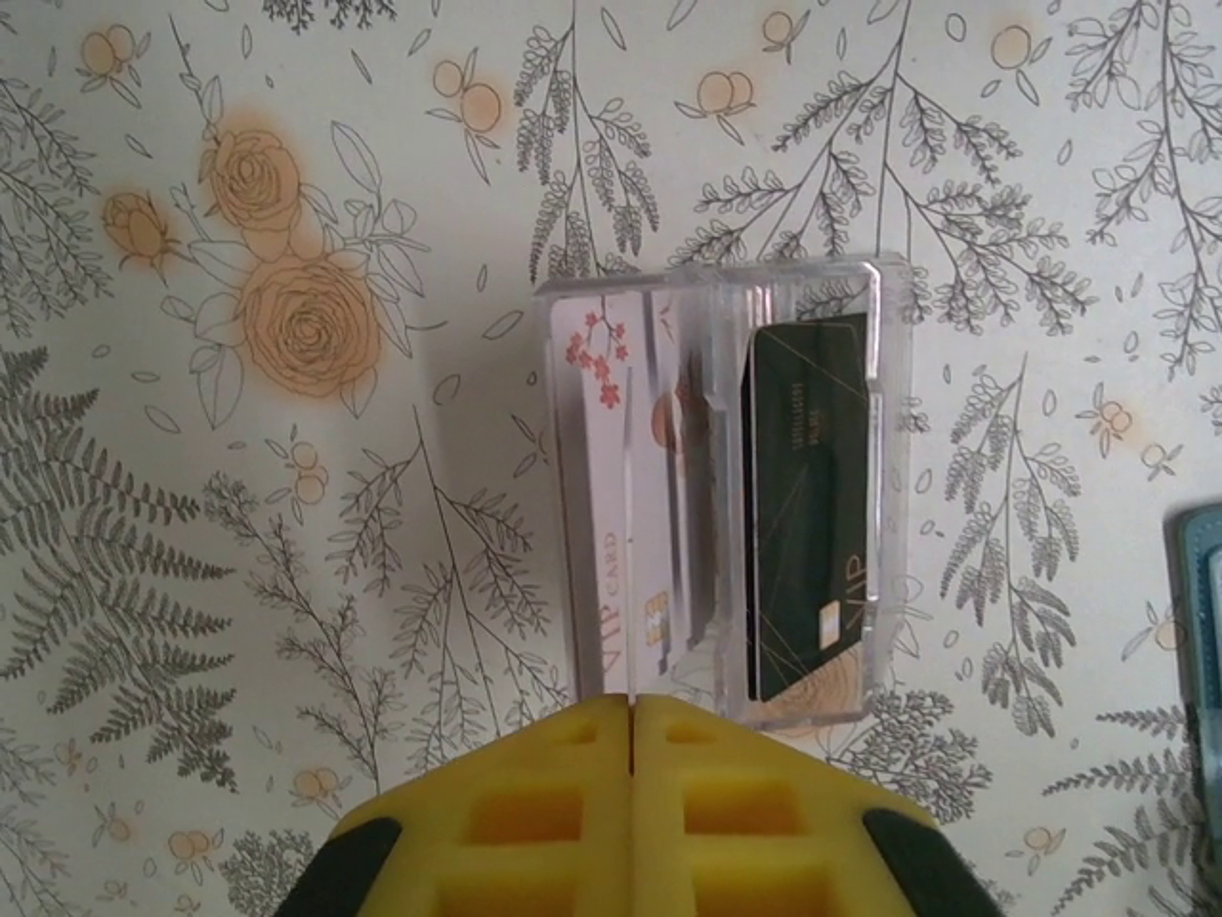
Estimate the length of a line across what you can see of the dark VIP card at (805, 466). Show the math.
Physical size ≈ 8.4 cm
Edge pixels: (805, 323), (805, 675)
Size in the image = 675 - 323 = 352 px
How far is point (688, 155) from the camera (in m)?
0.189
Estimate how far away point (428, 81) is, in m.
0.191
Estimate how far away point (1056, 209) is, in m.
0.181
